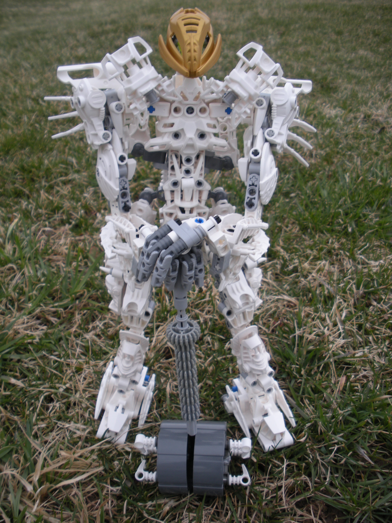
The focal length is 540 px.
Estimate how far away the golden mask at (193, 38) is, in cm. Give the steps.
Edge pixels: (189, 8), (189, 77)
Actual size ≈ 4.0 cm
Size in pixels = 77 - 8 = 69 px
Distance = focal length · actual size / size in pixels = 540 · 4.0 / 69 = 31.3 cm
